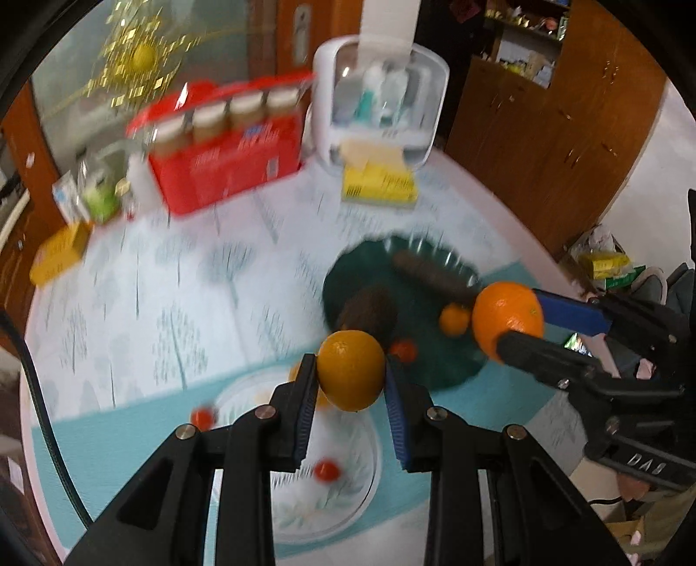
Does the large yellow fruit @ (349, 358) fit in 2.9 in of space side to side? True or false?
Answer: True
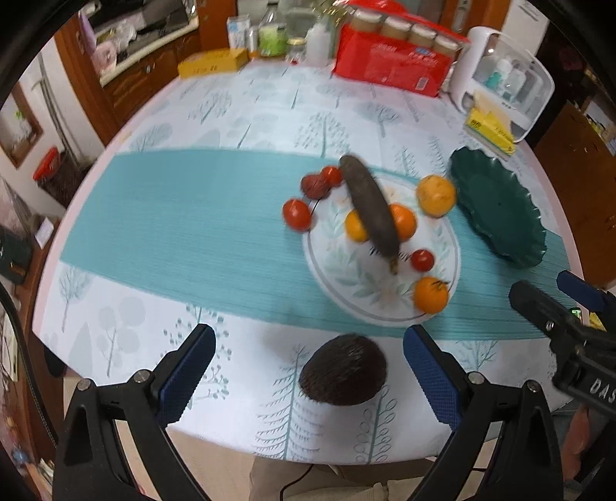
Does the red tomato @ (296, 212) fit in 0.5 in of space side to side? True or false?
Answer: False
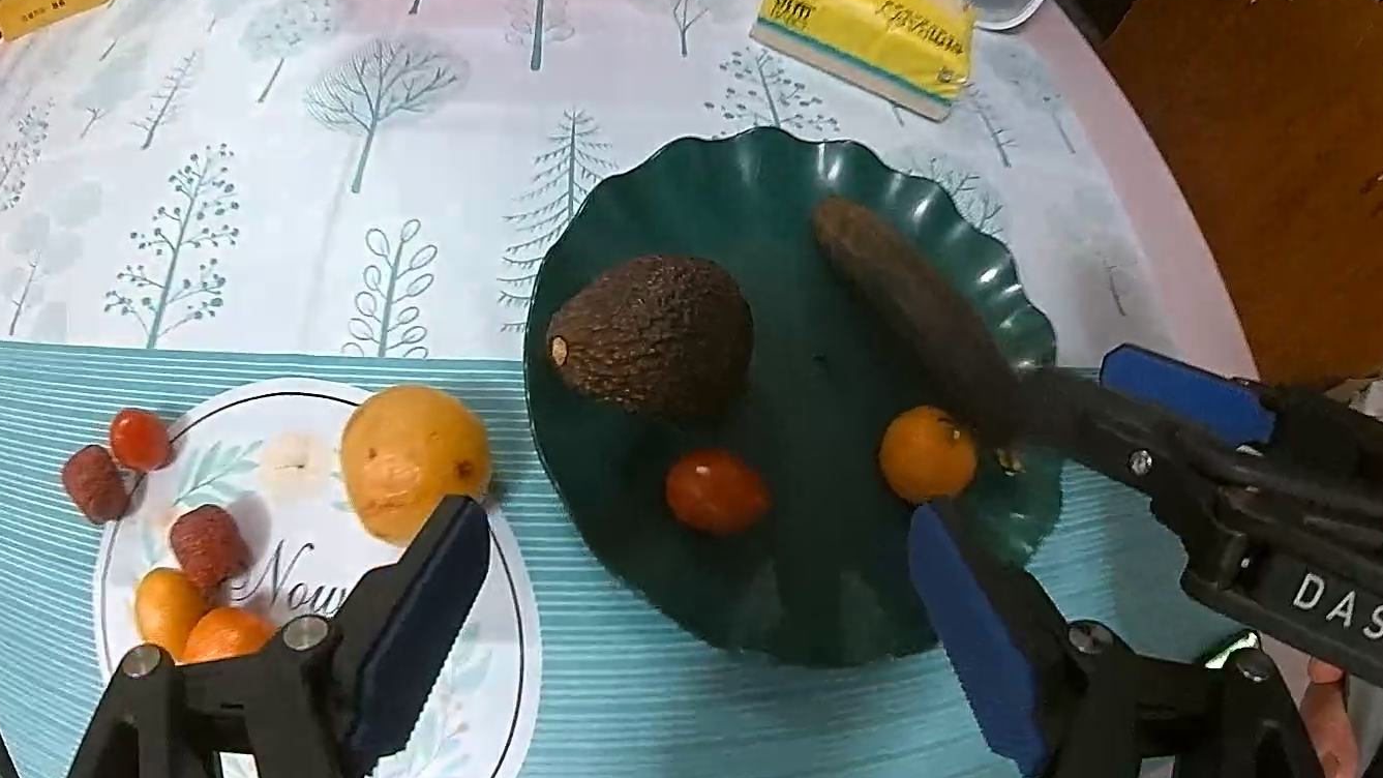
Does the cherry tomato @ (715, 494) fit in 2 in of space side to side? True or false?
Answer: True
